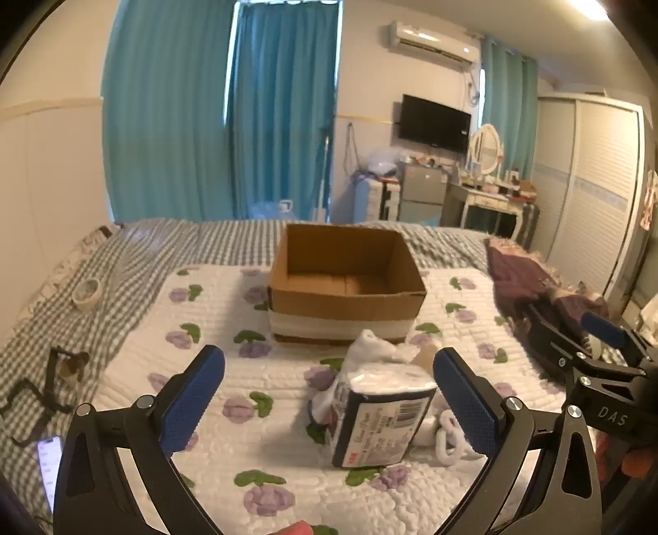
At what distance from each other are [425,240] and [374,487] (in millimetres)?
611

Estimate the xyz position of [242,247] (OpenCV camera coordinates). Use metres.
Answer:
(-0.205, -0.074, 0.596)

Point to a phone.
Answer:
(49, 461)

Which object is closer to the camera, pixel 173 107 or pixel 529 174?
pixel 173 107

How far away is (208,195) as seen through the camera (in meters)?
1.57

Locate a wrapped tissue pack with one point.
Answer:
(383, 420)

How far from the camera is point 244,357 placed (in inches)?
13.90

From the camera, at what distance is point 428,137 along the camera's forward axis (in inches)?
74.97

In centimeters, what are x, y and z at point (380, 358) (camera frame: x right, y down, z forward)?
(5.9, 8.9, 26.4)

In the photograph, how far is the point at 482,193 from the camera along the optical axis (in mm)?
1813

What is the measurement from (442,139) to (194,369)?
8.188 ft

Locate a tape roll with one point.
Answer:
(87, 292)

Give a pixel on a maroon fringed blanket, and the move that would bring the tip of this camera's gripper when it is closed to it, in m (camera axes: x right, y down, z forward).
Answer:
(531, 284), offset (0.488, -0.018, 0.330)

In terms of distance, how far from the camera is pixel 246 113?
180.2cm

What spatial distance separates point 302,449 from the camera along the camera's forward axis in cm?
23.8

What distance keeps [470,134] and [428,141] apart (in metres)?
0.49

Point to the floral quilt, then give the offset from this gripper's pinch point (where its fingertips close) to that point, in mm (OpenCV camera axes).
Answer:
(255, 362), offset (-103, 90, 215)

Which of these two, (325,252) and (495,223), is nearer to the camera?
(325,252)

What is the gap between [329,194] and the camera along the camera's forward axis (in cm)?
222.0

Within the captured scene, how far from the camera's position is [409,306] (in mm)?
336

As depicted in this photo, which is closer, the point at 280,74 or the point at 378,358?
the point at 378,358

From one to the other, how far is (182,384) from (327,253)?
43.0cm

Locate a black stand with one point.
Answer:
(49,387)
